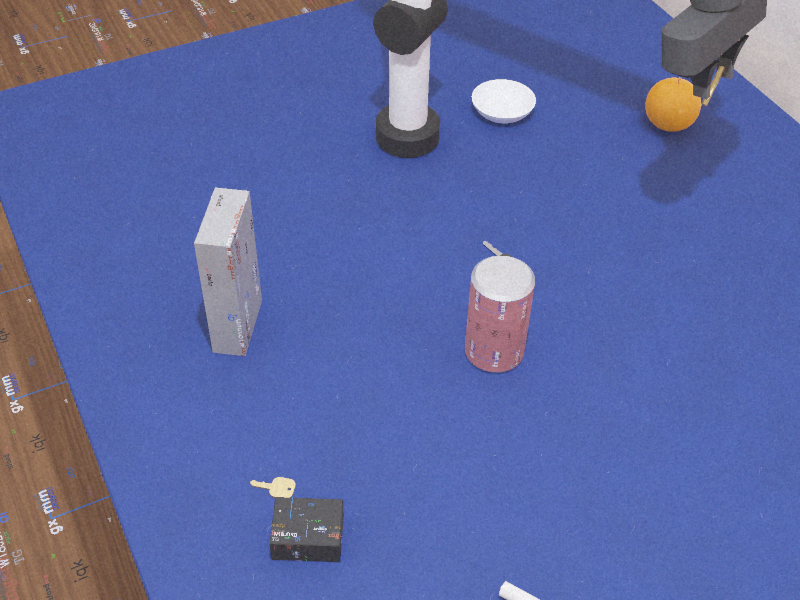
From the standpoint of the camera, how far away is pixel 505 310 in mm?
1104

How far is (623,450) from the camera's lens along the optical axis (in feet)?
3.66

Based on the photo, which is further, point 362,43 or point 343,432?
point 362,43

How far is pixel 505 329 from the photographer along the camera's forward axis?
1.13m

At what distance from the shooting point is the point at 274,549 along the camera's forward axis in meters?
1.01

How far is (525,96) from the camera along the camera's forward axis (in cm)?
149.8

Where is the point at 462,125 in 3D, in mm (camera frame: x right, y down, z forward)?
(86, -239, 1478)

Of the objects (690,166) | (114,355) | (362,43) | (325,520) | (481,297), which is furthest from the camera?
(362,43)

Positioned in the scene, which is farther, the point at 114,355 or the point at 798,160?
the point at 798,160

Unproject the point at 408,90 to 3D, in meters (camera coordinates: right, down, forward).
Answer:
(0.011, -0.265, 1.367)

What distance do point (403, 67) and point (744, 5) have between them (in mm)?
422

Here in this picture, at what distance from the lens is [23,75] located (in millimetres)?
2678

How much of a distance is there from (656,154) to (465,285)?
0.36 m

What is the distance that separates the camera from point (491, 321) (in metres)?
1.12

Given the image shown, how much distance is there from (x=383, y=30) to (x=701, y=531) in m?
0.68

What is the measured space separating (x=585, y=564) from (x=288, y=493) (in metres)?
0.30

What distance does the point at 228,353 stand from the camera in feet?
3.91
